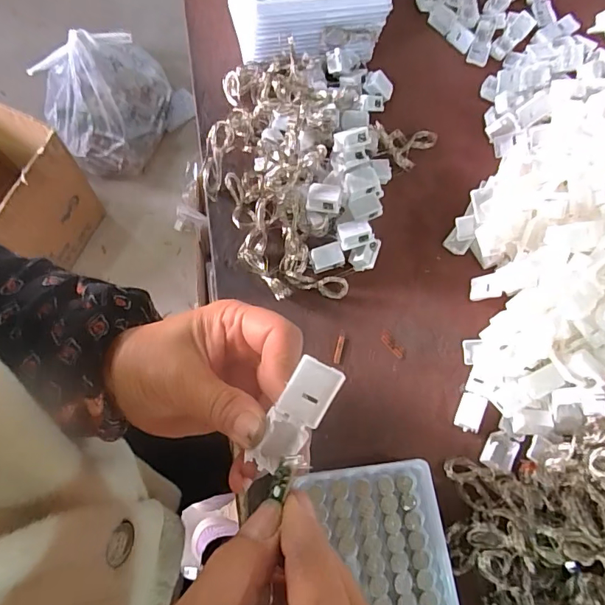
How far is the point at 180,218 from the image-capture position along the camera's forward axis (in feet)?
3.743

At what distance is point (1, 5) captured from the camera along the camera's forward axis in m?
1.339

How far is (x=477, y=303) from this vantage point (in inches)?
15.27

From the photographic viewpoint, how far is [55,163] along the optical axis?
3.022 feet

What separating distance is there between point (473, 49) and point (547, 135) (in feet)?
0.440

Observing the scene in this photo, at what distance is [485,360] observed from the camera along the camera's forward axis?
0.360m

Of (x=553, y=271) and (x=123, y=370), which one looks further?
(x=553, y=271)

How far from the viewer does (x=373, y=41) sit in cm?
43.5

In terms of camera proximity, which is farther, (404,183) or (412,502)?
(404,183)

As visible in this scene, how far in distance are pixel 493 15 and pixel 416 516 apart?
498 mm

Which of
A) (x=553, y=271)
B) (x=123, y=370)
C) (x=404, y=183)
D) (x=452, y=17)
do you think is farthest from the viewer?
(x=452, y=17)

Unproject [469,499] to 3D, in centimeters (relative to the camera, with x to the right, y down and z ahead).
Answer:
(11.9, 14.1, 33.0)

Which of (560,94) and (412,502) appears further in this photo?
(560,94)

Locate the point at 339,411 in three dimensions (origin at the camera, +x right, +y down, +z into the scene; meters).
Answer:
(0.027, 0.082, 0.344)

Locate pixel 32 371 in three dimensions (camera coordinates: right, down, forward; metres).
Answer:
(-0.150, 0.038, 0.247)

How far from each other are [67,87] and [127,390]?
1162 millimetres

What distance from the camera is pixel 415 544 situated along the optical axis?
29.7cm

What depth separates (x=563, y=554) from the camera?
0.288 m

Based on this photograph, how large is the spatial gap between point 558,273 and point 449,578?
222 mm

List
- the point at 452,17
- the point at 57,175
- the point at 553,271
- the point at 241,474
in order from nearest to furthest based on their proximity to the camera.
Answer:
the point at 241,474 → the point at 553,271 → the point at 452,17 → the point at 57,175

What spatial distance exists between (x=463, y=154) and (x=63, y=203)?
87.8 cm

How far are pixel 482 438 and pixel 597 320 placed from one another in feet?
0.386

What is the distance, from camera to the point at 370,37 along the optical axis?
0.430 meters
